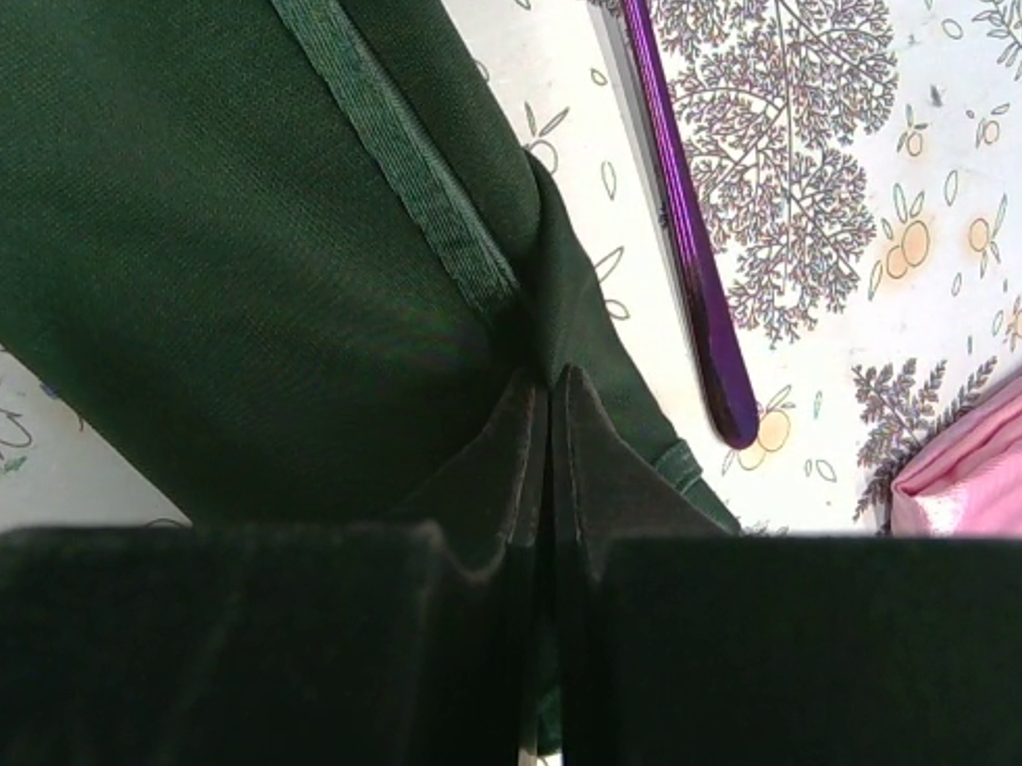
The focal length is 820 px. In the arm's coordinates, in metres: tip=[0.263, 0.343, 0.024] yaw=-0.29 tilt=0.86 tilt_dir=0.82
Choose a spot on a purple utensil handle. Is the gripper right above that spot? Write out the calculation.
Purple utensil handle: pixel (727, 386)
Going straight down, the gripper lands at: (533, 378)
Error right in the image ≈ 0.046 m
Error up in the image ≈ -0.007 m
Image right, in the arm's axes = (cos(yaw), sin(yaw)) = (cos(-0.29), sin(-0.29)) = (0.958, -0.286)
Image up, in the arm's axes = (-sin(yaw), cos(yaw)) = (0.286, 0.958)
Move = error right · image right + error up · image up = 0.046 · (0.958, -0.286) + (-0.007) · (0.286, 0.958) = (0.042, -0.020) m
Target = tip + move = (0.263, 0.343) + (0.042, -0.020) = (0.305, 0.323) m
Length of the move = √(0.042² + (-0.020)²) = 0.047 m
Lined up (within 0.02 m)? 0.047 ≥ 0.02, so no
